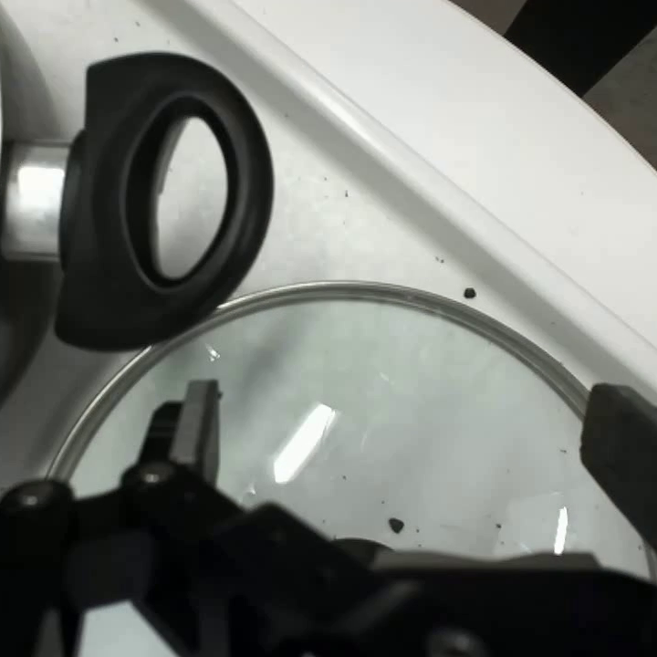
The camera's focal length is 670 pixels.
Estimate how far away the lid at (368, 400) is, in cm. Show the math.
Physical size ≈ 10.3 cm
Opposite edges: (346, 536), (388, 284)
Size in the image = sqrt((388 - 346)^2 + (536 - 284)^2) = 255 px
Depth = focal length * physical size / size in the image = 670 * 10.3 / 255 = 27.1 cm
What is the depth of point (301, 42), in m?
0.29
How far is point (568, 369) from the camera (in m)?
0.27
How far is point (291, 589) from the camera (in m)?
0.08
